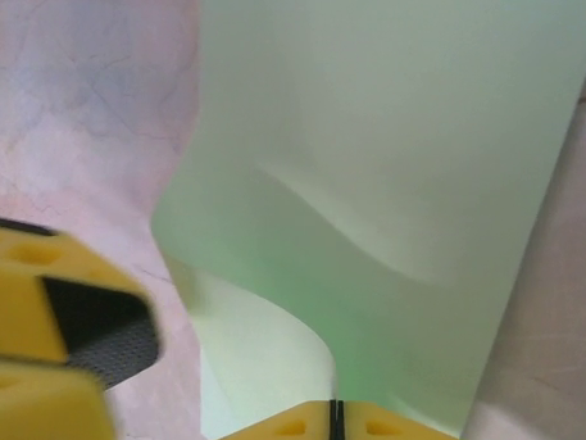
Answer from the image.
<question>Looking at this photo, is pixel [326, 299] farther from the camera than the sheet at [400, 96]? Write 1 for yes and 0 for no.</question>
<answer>1</answer>
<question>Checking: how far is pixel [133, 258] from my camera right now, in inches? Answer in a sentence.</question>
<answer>The camera is separated from pixel [133, 258] by 7.5 inches.</answer>
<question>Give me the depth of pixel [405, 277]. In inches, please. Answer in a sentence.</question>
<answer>Looking through the camera, pixel [405, 277] is about 4.0 inches away.</answer>
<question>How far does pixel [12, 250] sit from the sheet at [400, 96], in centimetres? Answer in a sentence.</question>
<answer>A string stretched from the sheet at [400, 96] to pixel [12, 250] would measure 8.6 centimetres.</answer>
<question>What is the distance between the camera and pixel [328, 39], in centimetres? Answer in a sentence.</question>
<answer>The distance from the camera to pixel [328, 39] is 10.2 centimetres.</answer>
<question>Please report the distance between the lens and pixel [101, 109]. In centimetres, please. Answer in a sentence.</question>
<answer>In camera coordinates, pixel [101, 109] has a depth of 18.1 centimetres.</answer>
